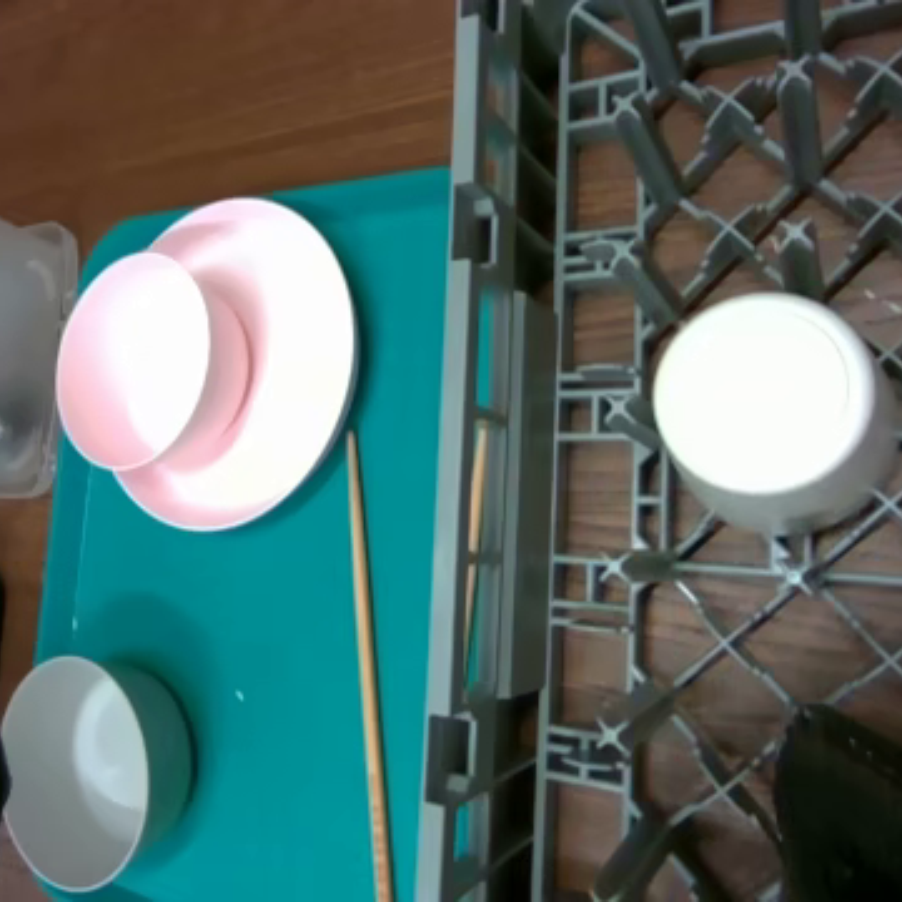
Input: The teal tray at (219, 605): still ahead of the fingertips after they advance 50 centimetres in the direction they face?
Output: no
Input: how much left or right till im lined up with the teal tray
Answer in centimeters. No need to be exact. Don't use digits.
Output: left by nine centimetres
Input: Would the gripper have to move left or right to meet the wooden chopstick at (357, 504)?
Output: left
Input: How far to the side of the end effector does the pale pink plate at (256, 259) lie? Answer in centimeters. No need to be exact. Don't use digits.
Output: left by eight centimetres
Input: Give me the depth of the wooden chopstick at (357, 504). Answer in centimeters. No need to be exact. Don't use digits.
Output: forty-one centimetres
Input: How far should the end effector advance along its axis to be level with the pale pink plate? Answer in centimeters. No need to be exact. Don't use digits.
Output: thirty-nine centimetres
